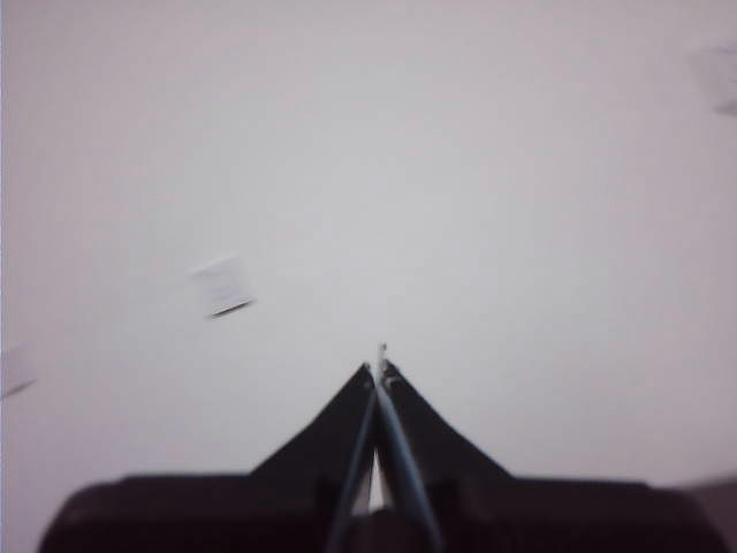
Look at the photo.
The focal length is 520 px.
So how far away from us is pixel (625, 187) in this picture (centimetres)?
roughly 82.6 centimetres

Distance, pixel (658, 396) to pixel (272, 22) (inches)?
roughly 35.1 inches

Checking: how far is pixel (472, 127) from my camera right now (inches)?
roughly 34.0 inches

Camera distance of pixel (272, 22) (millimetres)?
roughly 923 millimetres

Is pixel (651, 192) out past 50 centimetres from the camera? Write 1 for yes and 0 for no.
1

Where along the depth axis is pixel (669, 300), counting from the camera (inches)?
roughly 31.7 inches

